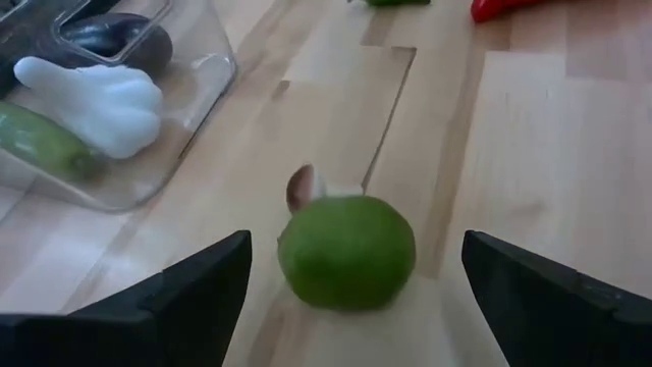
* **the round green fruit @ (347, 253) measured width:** 2 in
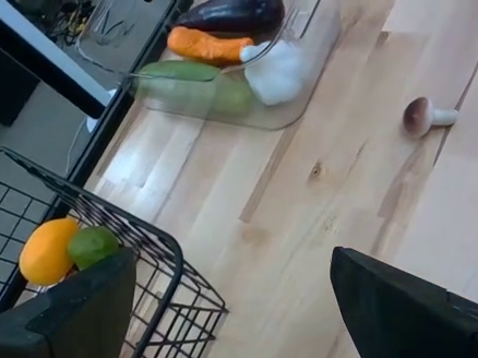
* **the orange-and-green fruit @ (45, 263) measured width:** 2 in
